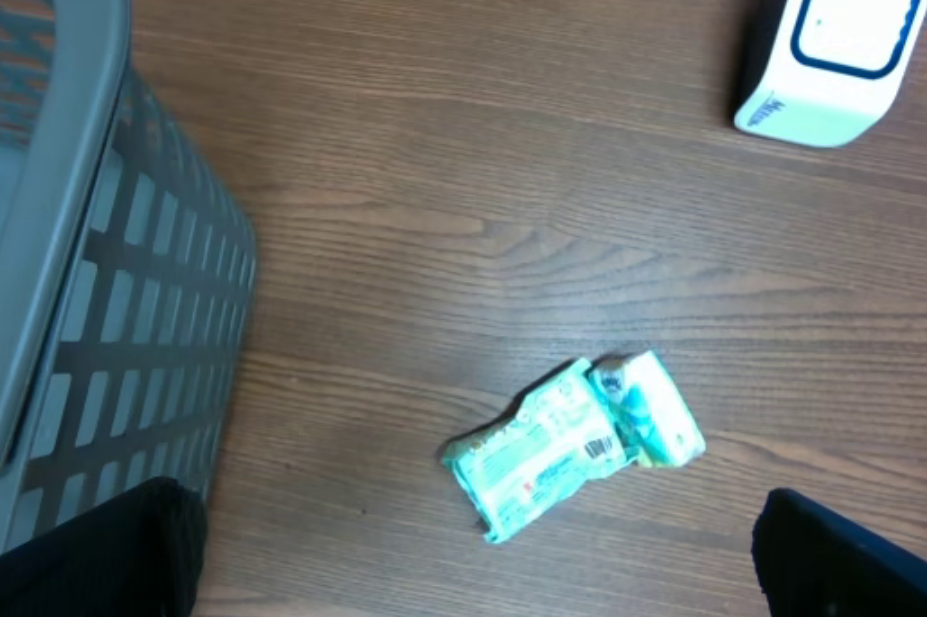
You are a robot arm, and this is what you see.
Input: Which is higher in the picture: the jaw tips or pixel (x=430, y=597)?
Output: the jaw tips
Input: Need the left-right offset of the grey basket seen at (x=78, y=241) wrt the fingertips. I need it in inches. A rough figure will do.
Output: 4 inches to the left
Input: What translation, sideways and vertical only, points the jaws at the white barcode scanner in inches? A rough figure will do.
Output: 9 inches to the right, then 3 inches up
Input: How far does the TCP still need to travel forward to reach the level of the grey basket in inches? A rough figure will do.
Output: 3 inches
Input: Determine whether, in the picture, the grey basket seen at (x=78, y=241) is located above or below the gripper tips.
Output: above
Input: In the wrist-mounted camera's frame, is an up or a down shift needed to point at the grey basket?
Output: up
